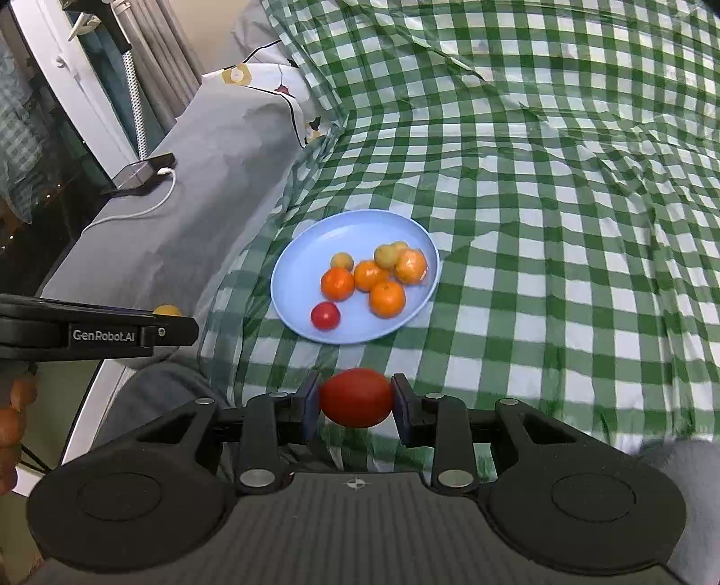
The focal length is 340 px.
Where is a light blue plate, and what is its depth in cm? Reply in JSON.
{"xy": [353, 232], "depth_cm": 43.9}
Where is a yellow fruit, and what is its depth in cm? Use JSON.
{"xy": [341, 261], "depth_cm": 39.8}
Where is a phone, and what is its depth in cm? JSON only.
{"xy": [138, 177], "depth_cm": 38.0}
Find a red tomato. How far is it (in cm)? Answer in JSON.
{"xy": [356, 398], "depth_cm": 12.4}
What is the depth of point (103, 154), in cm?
82.0
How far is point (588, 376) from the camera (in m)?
0.264
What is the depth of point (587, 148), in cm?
43.6
